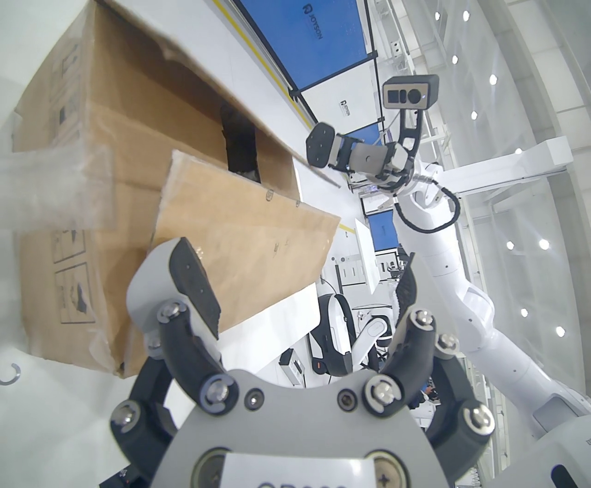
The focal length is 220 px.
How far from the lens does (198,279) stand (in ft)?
0.336

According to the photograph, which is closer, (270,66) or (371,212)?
(270,66)

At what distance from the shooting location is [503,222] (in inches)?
196.71

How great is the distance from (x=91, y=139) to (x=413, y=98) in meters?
0.332

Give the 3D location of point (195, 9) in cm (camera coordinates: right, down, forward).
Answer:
(-72.7, -160.8, 138.5)

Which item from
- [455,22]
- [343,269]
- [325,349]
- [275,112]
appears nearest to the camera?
[325,349]

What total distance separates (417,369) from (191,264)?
99 mm

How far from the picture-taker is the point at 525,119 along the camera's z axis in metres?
3.596

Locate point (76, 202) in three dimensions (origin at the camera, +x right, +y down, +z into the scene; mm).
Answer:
(-123, -23, 114)

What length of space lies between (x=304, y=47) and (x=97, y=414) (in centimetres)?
309.8

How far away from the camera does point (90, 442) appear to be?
194 mm

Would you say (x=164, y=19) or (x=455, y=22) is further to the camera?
(x=455, y=22)

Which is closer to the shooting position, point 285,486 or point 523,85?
point 285,486

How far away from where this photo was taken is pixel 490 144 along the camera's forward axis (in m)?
4.592

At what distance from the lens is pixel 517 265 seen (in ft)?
15.650

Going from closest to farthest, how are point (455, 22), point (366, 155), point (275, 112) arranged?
1. point (366, 155)
2. point (275, 112)
3. point (455, 22)

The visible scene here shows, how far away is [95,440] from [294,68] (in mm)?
3250

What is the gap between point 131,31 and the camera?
0.449ft

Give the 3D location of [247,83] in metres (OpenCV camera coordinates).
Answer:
(-0.473, -1.413, 1.883)

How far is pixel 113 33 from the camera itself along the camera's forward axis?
4.96 inches

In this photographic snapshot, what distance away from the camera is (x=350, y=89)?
291.6 centimetres

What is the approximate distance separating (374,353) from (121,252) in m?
2.608

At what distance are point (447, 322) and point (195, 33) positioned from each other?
2052 mm
